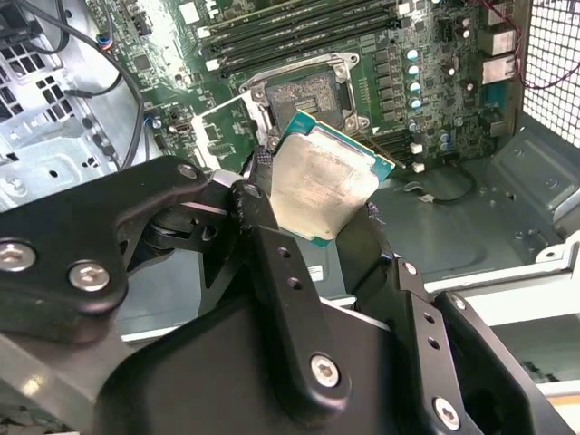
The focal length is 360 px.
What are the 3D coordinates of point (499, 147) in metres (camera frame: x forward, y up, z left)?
(0.310, 0.060, -0.184)

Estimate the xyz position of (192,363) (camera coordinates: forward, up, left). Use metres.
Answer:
(0.059, -0.024, 0.016)

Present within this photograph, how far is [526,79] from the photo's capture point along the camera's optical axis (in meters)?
0.261

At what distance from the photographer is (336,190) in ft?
0.477

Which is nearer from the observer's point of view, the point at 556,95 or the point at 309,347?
the point at 309,347

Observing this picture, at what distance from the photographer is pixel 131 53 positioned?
0.292 meters

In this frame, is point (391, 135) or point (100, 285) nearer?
point (100, 285)

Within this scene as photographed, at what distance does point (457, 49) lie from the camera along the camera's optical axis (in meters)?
0.285

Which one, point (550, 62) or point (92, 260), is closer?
point (92, 260)

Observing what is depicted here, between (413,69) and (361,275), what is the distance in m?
0.223

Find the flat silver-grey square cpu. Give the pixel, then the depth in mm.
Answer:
(325, 181), 143 mm

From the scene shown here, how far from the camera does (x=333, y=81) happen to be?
29.8cm

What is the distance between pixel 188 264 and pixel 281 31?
21.6cm

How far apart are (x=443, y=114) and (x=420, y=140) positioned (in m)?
0.033

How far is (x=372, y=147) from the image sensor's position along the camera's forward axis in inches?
13.15

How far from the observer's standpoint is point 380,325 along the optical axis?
9.2 centimetres

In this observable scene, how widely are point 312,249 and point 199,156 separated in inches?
5.48

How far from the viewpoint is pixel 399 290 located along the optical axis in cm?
10.5
